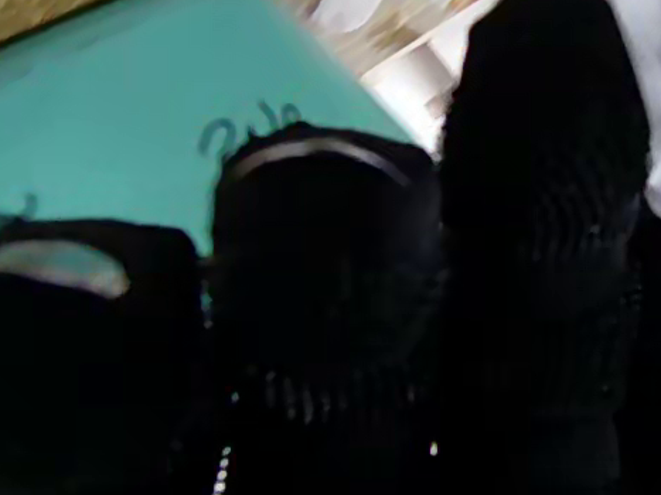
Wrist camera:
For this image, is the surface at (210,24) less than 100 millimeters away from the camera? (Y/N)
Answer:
N
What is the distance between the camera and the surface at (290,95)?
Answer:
296 millimeters.
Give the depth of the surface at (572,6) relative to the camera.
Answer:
It's about 87 millimeters away.
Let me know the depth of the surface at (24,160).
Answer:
Approximately 262 millimeters.
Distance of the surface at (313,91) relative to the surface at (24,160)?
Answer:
Best guess: 99 millimeters.
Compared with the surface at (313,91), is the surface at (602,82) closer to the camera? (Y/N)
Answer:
Y
